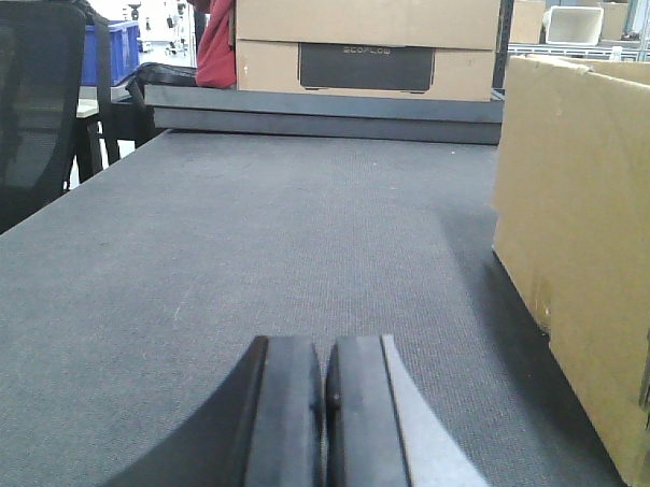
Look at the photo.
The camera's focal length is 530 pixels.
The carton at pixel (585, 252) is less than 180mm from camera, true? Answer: nope
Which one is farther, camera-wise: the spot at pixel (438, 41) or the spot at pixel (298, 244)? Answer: the spot at pixel (438, 41)
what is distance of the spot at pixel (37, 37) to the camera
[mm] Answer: about 990mm
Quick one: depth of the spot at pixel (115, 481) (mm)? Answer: about 69mm
